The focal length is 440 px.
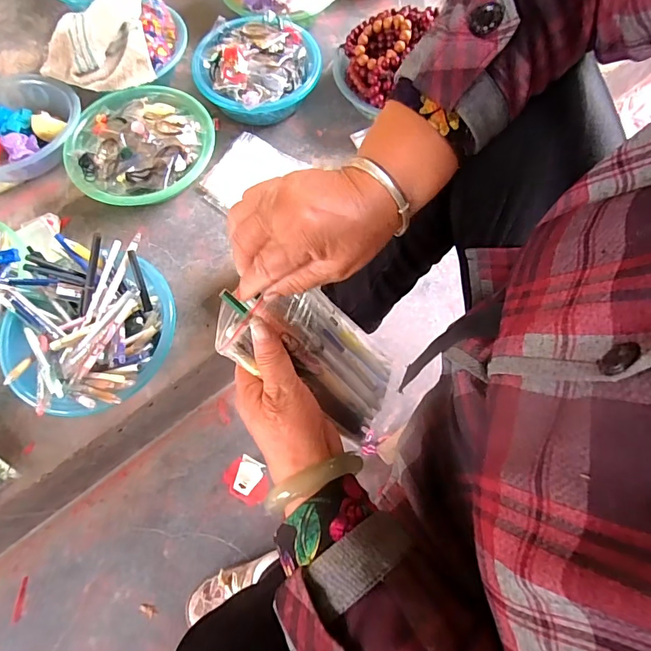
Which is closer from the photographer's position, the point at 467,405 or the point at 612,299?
the point at 612,299

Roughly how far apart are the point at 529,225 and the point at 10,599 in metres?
0.899

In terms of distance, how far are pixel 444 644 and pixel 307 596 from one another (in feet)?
0.257

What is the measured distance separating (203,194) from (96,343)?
0.310 metres

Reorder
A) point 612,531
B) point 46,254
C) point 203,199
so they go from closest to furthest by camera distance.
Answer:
point 612,531 → point 46,254 → point 203,199

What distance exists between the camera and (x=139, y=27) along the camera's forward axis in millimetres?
672

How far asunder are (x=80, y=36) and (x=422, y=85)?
2.350ft

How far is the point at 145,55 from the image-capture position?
0.691 m

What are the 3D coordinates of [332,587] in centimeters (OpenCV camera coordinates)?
(0.2, 15.0, 26.9)

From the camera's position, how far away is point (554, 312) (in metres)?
0.234

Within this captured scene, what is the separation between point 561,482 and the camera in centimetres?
21.3

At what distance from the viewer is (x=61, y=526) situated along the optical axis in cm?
72.4

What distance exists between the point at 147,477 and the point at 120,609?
0.184 metres

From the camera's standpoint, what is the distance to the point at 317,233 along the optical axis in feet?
0.860

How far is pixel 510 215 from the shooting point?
1.312 ft

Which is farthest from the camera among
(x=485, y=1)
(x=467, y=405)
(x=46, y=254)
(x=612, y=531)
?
(x=46, y=254)

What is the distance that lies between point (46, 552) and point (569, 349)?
32.69 inches

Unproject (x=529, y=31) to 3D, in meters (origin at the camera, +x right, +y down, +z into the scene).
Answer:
(0.127, -0.185, 0.265)

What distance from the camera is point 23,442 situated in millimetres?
581

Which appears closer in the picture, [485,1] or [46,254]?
[485,1]

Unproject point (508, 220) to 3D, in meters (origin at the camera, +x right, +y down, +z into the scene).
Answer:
(0.165, -0.099, 0.402)

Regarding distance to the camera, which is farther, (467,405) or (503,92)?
(467,405)

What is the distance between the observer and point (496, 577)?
23.9cm
